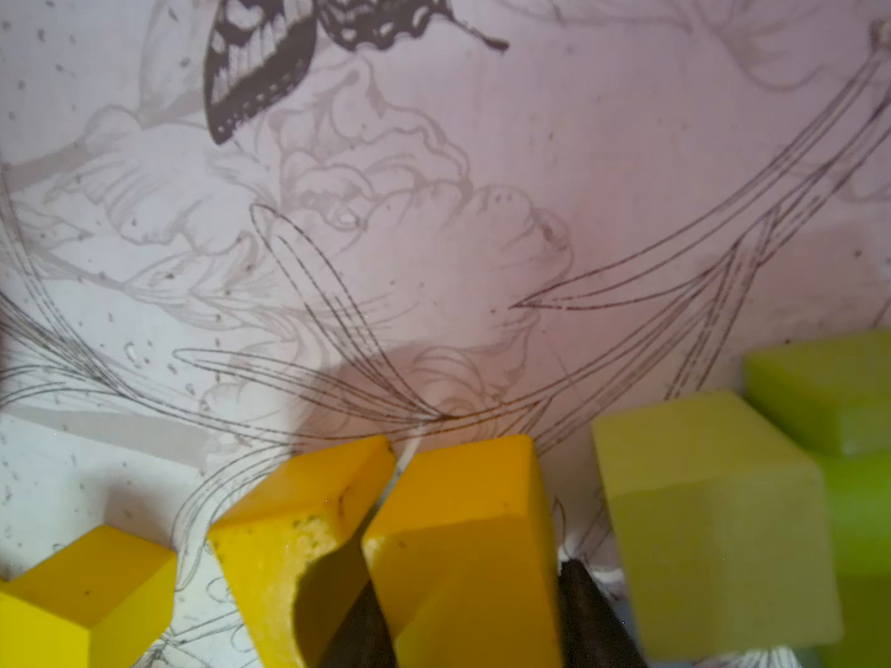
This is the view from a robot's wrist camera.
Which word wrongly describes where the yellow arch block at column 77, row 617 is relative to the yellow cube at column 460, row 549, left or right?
Right

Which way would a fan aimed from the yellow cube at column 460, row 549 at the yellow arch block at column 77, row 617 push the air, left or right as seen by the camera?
Left

